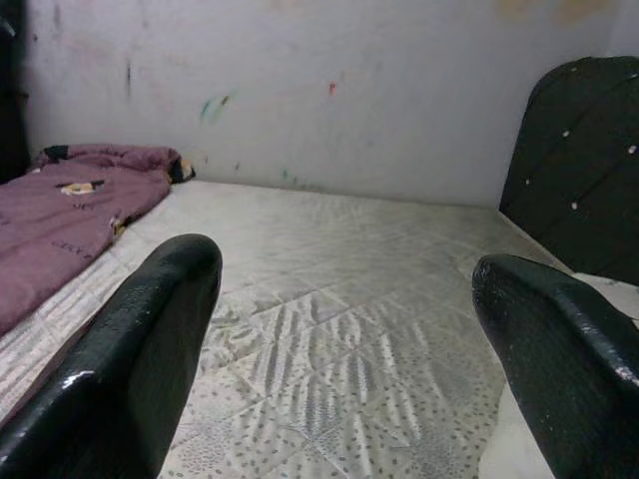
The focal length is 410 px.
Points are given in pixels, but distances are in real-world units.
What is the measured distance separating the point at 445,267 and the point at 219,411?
2.330 feet

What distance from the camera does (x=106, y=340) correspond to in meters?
0.060

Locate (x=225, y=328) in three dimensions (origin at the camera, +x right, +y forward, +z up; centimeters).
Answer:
(-17.7, 74.7, -16.3)

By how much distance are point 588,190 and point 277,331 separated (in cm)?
92.2

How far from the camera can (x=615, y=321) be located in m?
0.065

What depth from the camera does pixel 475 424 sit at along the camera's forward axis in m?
0.600

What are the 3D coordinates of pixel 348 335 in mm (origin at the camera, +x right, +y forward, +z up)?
(52, 766, -181)

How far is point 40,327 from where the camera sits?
69.7cm

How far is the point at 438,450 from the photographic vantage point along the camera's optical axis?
0.550 meters

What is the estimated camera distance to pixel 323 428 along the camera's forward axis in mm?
565

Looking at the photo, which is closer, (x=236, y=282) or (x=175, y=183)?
(x=236, y=282)

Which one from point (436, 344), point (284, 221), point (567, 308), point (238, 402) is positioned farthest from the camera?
point (284, 221)

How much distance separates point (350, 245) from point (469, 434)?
2.074ft

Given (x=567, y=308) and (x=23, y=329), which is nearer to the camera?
(x=567, y=308)

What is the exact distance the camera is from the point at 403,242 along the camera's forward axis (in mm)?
1205

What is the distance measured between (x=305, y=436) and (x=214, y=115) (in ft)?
4.057

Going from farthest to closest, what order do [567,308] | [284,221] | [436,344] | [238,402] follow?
[284,221], [436,344], [238,402], [567,308]

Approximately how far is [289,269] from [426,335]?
14.09 inches

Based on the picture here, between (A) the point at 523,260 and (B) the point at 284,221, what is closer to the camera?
(A) the point at 523,260

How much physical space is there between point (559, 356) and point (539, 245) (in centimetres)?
135.9

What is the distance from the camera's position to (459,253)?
3.832 ft

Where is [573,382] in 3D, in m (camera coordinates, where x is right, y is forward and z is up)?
(0.042, 0.067, -0.024)

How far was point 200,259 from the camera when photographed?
3.52 inches
